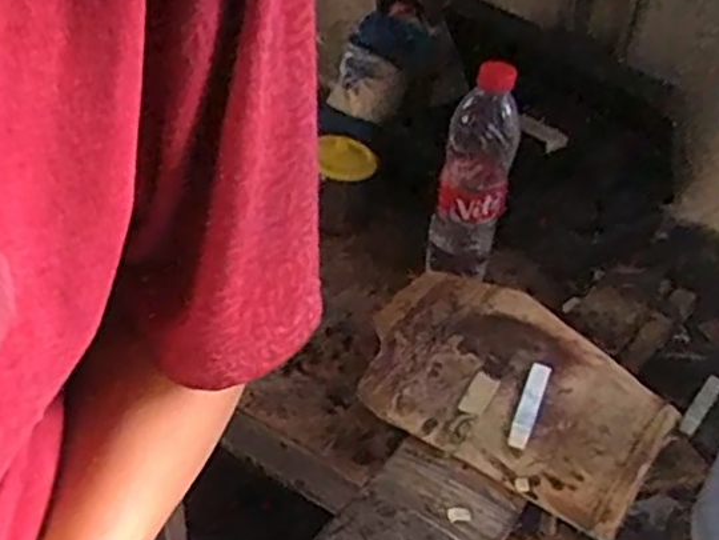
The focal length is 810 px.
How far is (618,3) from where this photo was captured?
3.031 ft

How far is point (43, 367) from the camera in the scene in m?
0.27

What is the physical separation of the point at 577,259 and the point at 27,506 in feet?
1.95

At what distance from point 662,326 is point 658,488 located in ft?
0.60

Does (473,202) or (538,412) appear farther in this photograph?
(473,202)

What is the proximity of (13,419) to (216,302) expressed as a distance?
86mm

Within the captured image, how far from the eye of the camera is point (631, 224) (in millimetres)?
804

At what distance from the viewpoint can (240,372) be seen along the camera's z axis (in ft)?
1.14

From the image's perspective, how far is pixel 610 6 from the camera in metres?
0.93

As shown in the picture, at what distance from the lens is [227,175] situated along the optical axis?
0.29 meters

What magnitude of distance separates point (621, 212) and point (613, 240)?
0.118ft

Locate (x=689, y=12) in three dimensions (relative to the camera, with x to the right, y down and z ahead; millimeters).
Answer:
(343, -264, 896)

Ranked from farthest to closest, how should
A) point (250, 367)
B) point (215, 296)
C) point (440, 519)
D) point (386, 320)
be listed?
point (386, 320) → point (440, 519) → point (250, 367) → point (215, 296)

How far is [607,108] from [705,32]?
14.4cm

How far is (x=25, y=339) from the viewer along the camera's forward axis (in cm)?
25.6

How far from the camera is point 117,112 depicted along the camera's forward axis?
0.24 metres

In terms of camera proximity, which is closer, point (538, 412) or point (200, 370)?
point (200, 370)

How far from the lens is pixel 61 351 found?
27.1cm

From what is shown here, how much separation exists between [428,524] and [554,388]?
0.16 m

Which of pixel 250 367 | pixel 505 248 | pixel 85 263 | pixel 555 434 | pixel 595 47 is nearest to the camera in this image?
pixel 85 263

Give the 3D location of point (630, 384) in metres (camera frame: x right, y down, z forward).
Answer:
(0.206, 0.088, 0.621)

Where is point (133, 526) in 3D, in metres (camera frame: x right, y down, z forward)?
(-0.097, 0.109, 0.335)

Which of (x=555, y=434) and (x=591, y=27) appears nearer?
(x=555, y=434)
